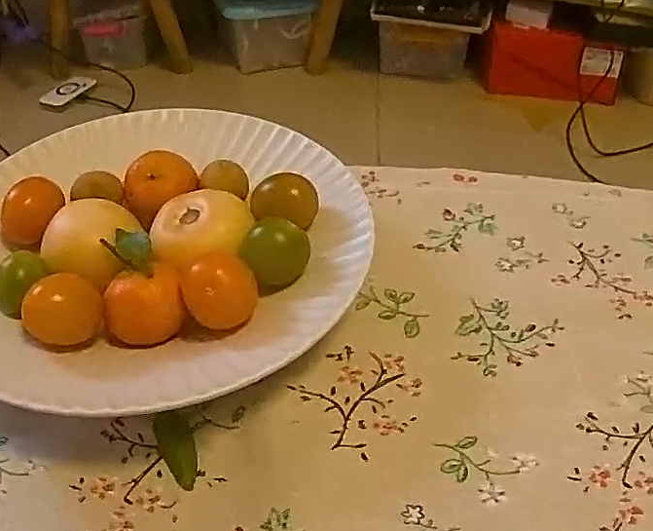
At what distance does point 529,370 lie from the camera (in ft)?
1.01

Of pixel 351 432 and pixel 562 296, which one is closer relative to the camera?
pixel 351 432

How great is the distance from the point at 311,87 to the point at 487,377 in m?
0.92

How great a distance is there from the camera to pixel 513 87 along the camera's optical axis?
1.15 metres

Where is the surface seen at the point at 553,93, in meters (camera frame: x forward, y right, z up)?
(1.145, 0.373, 0.295)

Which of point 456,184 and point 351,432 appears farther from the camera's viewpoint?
point 456,184

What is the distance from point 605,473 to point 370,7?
103.5 cm

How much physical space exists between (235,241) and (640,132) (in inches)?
38.28

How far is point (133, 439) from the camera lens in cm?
28.3

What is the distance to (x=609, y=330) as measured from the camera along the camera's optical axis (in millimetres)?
327

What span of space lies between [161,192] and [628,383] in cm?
23.7

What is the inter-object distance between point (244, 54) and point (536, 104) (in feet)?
1.59

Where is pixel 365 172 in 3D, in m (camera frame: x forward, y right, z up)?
(0.420, 0.022, 0.054)

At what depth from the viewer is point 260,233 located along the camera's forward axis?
12.25 inches

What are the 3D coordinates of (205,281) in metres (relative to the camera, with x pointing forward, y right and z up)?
(0.289, -0.048, -0.006)

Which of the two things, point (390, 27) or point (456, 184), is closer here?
point (456, 184)

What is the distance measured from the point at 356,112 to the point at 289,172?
76.4 centimetres

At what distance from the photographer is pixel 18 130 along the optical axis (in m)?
1.08

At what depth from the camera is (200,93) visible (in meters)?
1.15

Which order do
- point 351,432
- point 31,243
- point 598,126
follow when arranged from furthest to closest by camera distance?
point 598,126, point 31,243, point 351,432

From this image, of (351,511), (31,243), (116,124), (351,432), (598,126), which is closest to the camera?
(351,511)

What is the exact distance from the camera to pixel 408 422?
0.949 ft

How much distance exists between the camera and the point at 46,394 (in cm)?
25.4
